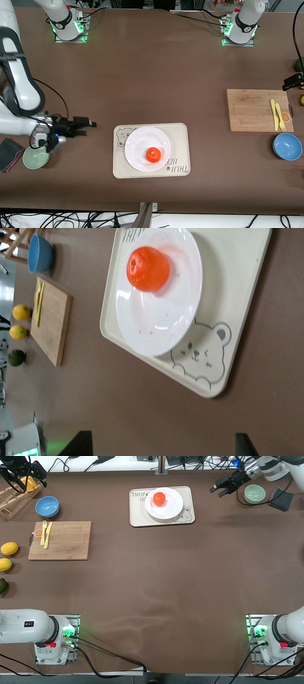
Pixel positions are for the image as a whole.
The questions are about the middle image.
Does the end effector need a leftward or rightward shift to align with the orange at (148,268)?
left

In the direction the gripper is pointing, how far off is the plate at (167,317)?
28.0cm

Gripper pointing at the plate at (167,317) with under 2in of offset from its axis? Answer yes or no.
no

